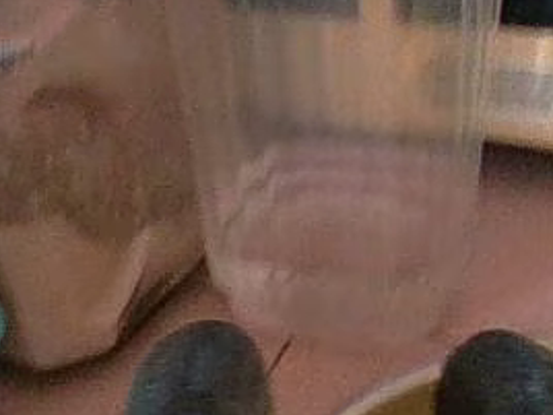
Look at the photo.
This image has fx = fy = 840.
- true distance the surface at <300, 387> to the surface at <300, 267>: 36 mm
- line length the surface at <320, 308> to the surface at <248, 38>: 84 mm
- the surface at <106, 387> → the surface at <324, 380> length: 67 mm
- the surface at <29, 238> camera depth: 215 mm
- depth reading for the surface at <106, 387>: 250 mm
